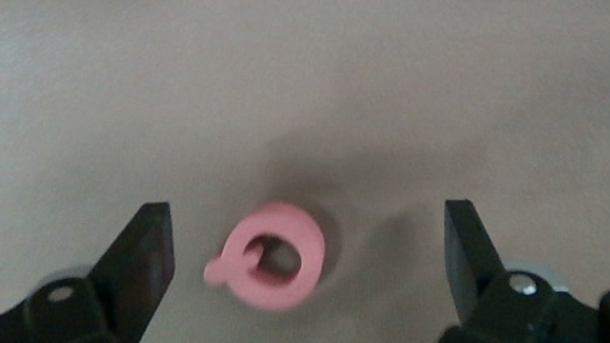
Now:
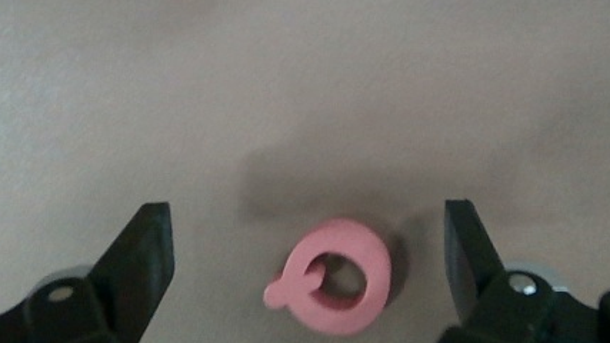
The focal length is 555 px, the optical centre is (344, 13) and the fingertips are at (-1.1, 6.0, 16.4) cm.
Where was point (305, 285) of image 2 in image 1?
[243, 264]
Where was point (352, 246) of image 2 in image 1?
[288, 228]
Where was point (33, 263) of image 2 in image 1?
out of view
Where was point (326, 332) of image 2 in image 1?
[262, 307]
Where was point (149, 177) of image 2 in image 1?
[99, 160]
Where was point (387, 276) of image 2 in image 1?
[321, 256]
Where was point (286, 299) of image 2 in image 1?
[225, 276]
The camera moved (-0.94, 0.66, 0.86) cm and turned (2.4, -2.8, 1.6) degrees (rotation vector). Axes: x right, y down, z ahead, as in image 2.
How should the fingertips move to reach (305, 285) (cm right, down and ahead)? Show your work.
Match in image 1: (243, 264)
Lens distortion: small
Corrected for the turn = (243, 264) rotated by (-2.4, 2.8, -1.6) degrees = (276, 293)
Parallax in x = 276 - 305 = -29 px
Pixels from centre = 276 - 344 = -68 px
Depth = (focal length * move right - pixels from centre * move ahead) / parallax = (555 * (-0.94) - (-68) * 0.86) / (-29) = (-521.7 - (-58.48)) / (-29) = -463.22 / (-29) = 16.0 cm
Right of the camera = (x - centre x) * depth / focal length = (305 - 344) * 16.0 / 555 = -1.1 cm
Down from the camera = (y - centre y) * depth / focal length = (285 - 13) * 16.0 / 555 = 7.8 cm
Offset = (right, down, depth) - fingertips = (-1.1, 7.8, 16.0) - (-1.1, 6.0, 16.4) = (0.0, 1.8, -0.4) cm
Between the fingers? no
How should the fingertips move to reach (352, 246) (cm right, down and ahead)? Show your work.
Match in image 1: (288, 228)
Lens distortion: small
Corrected for the turn = (288, 228) rotated by (-2.4, 2.8, -1.6) degrees = (321, 256)
Parallax in x = 321 - 352 = -31 px
Pixels from centre = 321 - 344 = -23 px
Depth = (focal length * move right - pixels from centre * move ahead) / parallax = (555 * (-0.94) - (-23) * 0.86) / (-31) = (-521.7 - (-19.78)) / (-31) = -501.92 / (-31) = 16.2 cm
Right of the camera = (x - centre x) * depth / focal length = (352 - 344) * 16.2 / 555 = 0.2 cm
Down from the camera = (y - centre y) * depth / focal length = (246 - 13) * 16.2 / 555 = 6.8 cm
Offset = (right, down, depth) - fingertips = (0.2, 6.8, 16.2) - (-1.1, 6.0, 16.4) = (1.3, 0.8, -0.2) cm
Between the fingers? yes
